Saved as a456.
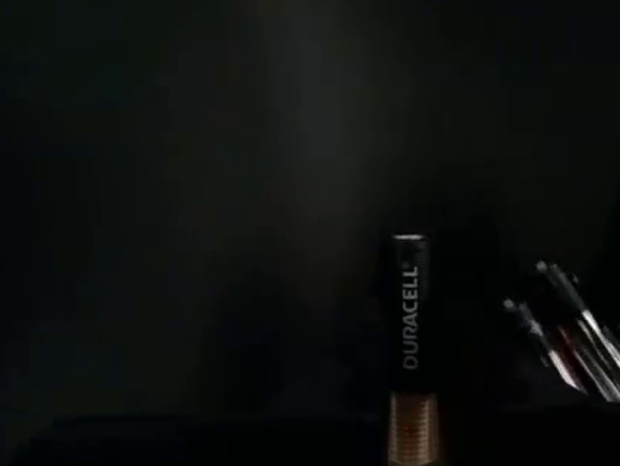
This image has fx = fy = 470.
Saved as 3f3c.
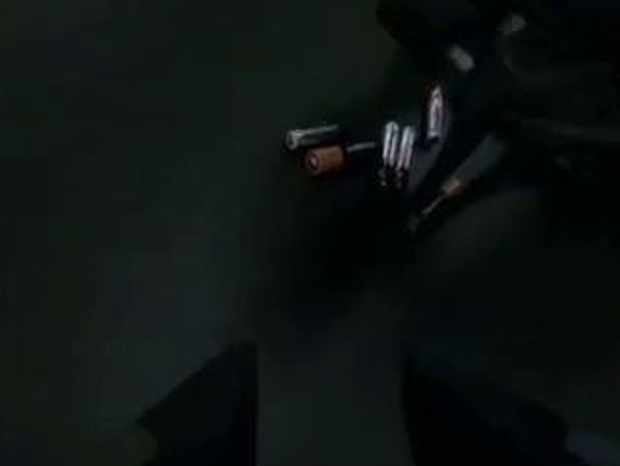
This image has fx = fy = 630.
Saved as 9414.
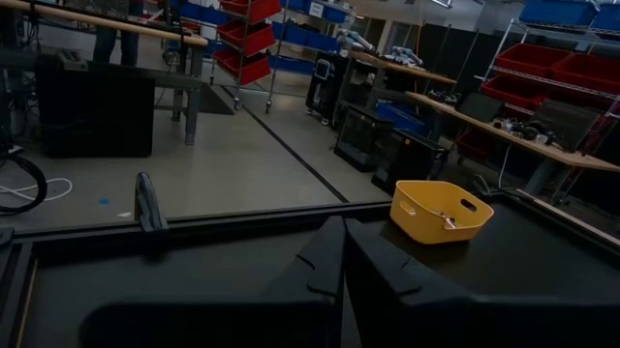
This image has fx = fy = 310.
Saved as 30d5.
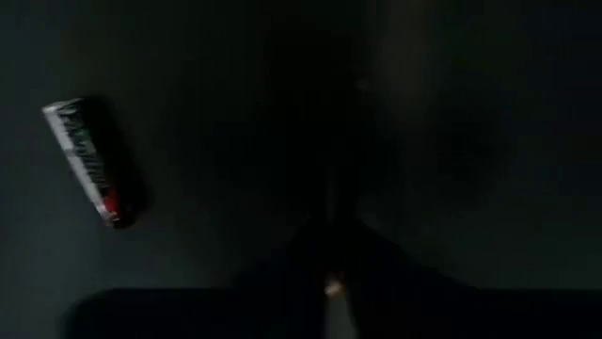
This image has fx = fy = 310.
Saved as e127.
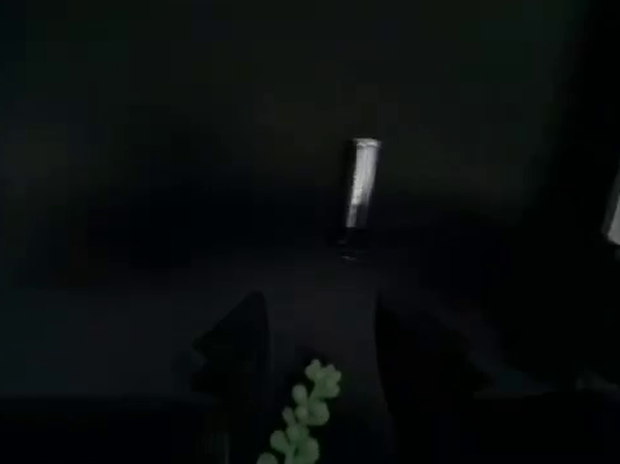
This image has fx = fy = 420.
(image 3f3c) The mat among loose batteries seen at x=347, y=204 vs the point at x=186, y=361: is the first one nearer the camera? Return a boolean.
false
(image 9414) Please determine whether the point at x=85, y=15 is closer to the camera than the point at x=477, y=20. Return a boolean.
true
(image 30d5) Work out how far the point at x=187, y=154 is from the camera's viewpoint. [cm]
9.4 cm
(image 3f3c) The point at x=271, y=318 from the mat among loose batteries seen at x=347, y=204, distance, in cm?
8.9 cm
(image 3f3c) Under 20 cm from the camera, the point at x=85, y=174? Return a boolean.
false
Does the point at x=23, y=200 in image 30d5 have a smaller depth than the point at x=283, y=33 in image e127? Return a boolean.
true
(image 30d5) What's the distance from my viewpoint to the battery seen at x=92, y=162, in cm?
9.4 cm
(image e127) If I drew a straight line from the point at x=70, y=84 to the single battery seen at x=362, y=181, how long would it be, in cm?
10.3 cm
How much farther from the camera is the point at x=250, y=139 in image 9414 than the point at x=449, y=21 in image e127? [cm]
280.2 cm
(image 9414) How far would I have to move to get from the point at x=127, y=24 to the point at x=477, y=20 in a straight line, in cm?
361.8 cm
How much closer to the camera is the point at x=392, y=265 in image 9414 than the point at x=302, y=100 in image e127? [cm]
8.0 cm
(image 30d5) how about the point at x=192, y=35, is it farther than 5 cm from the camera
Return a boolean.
true
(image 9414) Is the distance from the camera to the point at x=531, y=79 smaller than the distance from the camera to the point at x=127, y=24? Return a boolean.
false
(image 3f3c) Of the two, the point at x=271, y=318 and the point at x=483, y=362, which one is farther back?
the point at x=483, y=362
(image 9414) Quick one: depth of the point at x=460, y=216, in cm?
54.6 cm
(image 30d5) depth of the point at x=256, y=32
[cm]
7.9 cm
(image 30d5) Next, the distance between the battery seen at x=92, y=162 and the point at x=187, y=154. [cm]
3.0 cm
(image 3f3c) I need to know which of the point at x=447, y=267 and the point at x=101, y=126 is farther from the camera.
the point at x=447, y=267
